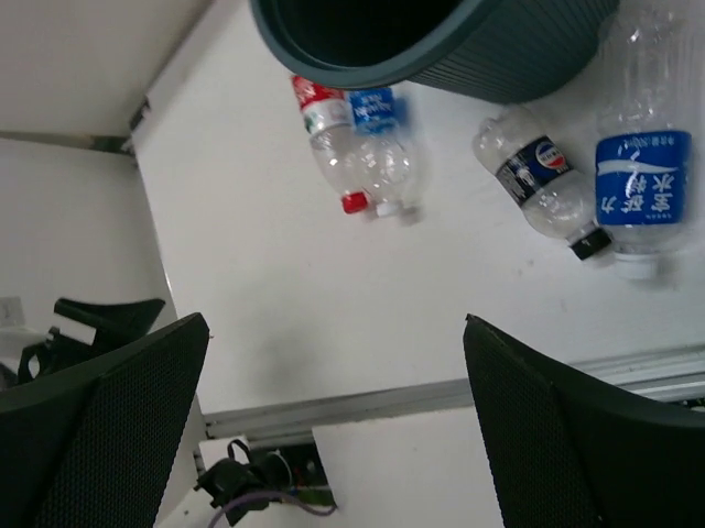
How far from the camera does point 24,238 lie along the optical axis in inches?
34.31

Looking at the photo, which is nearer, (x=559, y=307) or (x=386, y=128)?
(x=559, y=307)

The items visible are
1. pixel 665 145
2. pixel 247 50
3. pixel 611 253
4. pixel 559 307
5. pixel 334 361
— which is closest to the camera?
pixel 665 145

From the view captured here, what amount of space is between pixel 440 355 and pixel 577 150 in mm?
272

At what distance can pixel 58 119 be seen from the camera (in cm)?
92.3

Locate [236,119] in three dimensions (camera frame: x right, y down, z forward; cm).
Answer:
(-19.9, -25.8, 73.3)

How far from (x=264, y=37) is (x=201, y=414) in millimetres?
866

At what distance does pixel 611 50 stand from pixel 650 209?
157mm

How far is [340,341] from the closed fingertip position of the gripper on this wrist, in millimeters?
494

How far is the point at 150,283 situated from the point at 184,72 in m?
0.49

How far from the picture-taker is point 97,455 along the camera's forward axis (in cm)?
8.6

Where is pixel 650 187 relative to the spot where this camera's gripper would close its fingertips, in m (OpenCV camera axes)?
(0.228, -0.079, 0.169)

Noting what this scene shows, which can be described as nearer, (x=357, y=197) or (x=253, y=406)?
(x=357, y=197)

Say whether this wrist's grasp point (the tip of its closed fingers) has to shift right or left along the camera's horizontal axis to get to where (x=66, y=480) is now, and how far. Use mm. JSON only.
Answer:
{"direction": "left", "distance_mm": 45}

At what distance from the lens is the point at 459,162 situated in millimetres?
479

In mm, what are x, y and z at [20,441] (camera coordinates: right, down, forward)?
(-52, 27, 66)

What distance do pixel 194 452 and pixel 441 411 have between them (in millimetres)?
683

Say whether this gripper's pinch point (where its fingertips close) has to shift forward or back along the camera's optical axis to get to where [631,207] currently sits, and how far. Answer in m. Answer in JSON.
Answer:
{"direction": "forward", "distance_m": 0.176}

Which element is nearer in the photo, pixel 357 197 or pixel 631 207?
pixel 631 207

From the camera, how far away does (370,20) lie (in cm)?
36.9

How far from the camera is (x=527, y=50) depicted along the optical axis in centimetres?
31.4

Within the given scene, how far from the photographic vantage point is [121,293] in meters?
0.97

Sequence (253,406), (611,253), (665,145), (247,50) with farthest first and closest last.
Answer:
(253,406), (247,50), (611,253), (665,145)

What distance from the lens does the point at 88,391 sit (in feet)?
0.27

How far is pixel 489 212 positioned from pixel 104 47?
762 millimetres

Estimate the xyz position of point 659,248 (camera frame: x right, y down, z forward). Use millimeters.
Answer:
(264, -20, 368)

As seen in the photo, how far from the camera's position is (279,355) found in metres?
0.74
